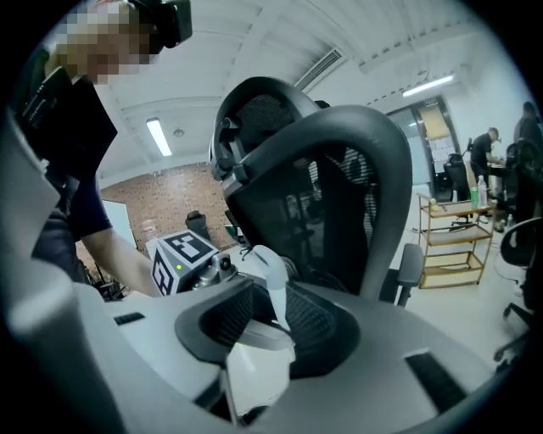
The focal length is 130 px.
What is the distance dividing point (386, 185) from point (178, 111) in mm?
2926

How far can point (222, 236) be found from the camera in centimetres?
335.9

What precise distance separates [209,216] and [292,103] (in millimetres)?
3474

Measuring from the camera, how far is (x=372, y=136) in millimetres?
80

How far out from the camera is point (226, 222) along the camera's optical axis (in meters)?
3.432

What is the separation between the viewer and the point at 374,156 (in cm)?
8.6

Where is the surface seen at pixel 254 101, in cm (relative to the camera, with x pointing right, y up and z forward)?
(-2.9, 21.2, 19.0)

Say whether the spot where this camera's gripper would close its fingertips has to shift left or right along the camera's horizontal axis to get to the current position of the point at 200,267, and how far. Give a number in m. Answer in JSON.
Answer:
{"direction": "left", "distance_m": 0.080}

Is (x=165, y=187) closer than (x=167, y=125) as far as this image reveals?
No

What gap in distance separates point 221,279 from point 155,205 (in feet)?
12.080

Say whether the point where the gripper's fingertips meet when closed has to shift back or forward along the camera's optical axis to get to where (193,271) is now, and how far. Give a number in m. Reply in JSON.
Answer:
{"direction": "forward", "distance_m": 0.021}

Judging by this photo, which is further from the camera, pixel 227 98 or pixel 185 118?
pixel 185 118

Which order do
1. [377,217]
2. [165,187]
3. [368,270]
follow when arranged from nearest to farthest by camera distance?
[377,217] < [368,270] < [165,187]

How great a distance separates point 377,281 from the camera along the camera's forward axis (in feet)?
0.450

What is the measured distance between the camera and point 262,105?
193 mm

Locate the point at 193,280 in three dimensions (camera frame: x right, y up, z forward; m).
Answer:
(-0.093, -0.079, 0.132)

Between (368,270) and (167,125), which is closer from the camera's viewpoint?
(368,270)

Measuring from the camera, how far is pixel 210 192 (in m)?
3.266

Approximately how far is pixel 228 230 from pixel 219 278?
3.302m

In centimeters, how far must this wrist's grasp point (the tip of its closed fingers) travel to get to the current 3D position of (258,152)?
16.1

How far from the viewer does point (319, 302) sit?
0.233 feet

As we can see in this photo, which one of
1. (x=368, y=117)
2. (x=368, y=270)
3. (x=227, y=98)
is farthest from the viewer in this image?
(x=227, y=98)

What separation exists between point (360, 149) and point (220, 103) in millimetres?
2789

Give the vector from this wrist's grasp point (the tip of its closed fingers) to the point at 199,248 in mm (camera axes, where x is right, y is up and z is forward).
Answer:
(-92, 5, 59)

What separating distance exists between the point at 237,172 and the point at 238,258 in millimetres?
2667

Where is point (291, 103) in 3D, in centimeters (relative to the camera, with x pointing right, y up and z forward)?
(3.4, 17.7, 16.3)

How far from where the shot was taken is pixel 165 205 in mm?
2675
